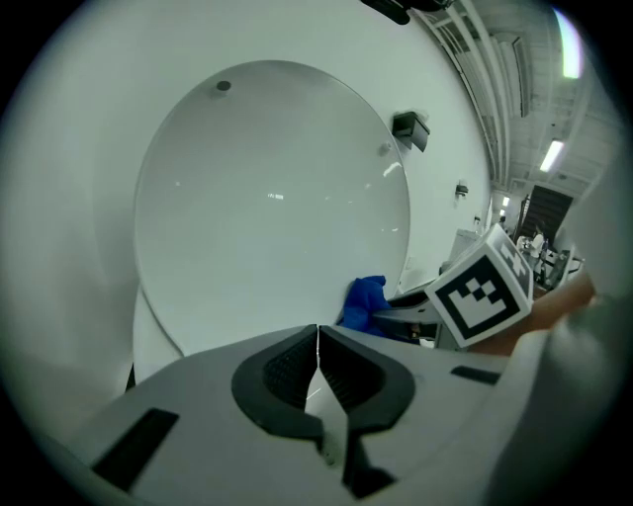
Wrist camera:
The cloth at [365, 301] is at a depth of 21.9 cm.
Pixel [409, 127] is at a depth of 46.6 cm.
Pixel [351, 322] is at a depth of 21.4 cm.
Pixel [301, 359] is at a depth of 7.9 cm.
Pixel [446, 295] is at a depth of 9.6 cm.
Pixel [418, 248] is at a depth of 97.0 cm.
